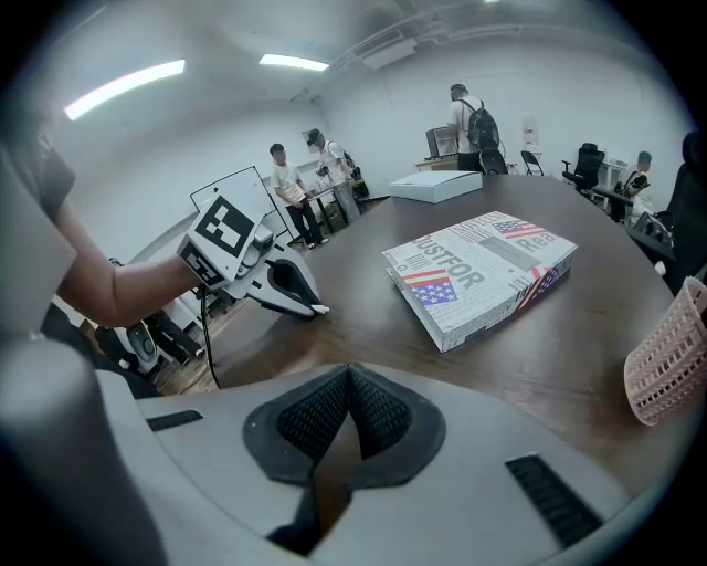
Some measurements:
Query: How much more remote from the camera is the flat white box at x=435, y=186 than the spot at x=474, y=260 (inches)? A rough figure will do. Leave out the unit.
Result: 11
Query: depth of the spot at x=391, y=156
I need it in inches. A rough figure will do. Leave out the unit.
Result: 118
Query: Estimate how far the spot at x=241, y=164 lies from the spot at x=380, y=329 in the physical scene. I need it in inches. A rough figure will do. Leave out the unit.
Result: 141
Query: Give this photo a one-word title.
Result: Workspace
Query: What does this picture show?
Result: A fisheye view over a gripper shows a dark table with boxes and a pink basket on it, a second gripper held by someone on the left, and several people in a white-walled room behind.
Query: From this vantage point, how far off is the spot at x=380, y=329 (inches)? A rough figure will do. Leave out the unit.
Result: 8
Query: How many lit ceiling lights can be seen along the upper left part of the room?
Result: Two lights
